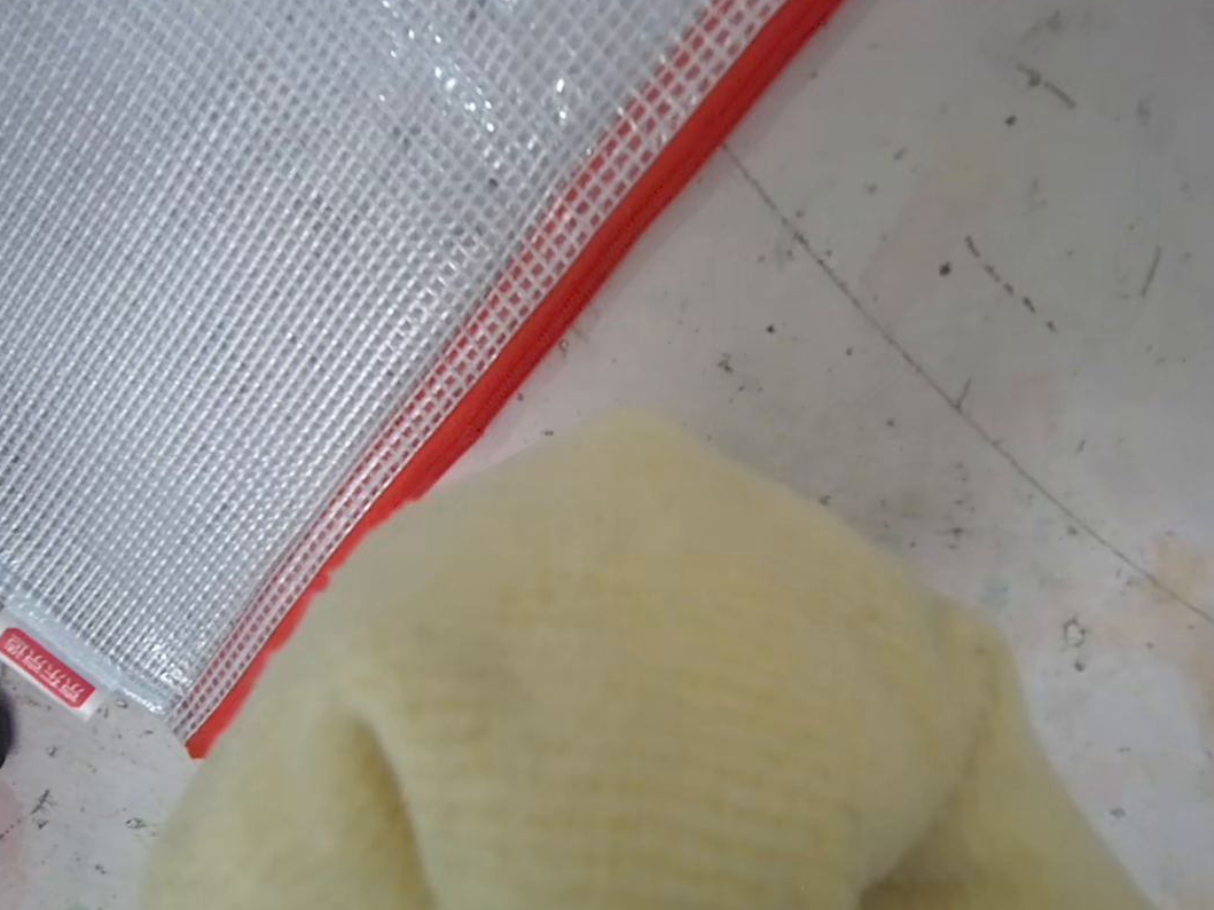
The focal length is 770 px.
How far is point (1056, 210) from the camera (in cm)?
12.9
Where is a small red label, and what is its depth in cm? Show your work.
Position in the image: (15, 641)
Edge pixels: (0, 635), (88, 702)
Span in pixels = √((88 − 0)² + (702 − 635)²) = 111 px
Actual span ≈ 2.7 cm
Distance from the camera = focal length × actual span ÷ span in pixels = 770 × 2.7 ÷ 111 = 18.7 cm
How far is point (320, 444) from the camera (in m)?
0.165
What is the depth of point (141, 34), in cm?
14.7
